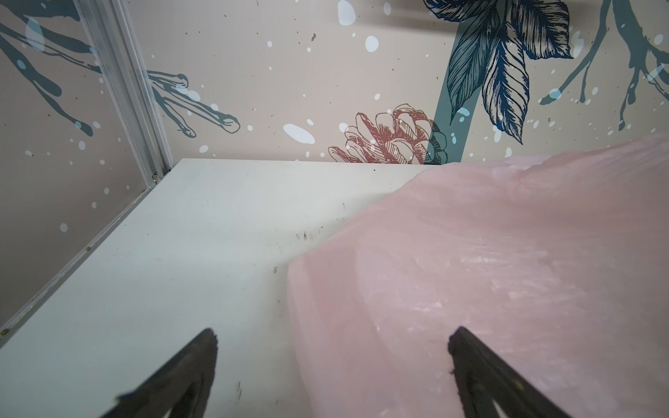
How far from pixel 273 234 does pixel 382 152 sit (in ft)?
1.020

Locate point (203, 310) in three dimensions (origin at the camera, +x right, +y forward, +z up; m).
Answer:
(-0.122, 0.220, -0.094)

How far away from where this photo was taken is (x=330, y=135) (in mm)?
486

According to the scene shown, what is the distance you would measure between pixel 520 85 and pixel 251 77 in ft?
1.744

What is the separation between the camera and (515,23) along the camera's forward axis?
1.383 ft

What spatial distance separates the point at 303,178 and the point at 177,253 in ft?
0.741

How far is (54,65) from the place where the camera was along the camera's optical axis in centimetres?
28.8

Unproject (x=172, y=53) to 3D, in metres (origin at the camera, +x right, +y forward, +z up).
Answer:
(-0.266, 0.388, 0.233)

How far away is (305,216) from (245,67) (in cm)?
27.4

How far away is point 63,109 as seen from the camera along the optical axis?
0.300 metres

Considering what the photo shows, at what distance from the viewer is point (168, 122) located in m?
0.438

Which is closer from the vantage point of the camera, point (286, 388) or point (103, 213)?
point (286, 388)

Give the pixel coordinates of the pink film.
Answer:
[489, 271]

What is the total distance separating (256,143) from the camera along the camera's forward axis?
0.476m

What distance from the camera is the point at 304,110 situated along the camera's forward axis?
1.497 ft

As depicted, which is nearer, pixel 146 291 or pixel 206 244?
pixel 146 291

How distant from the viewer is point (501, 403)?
6.6 cm

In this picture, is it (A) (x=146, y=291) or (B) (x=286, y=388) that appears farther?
(A) (x=146, y=291)
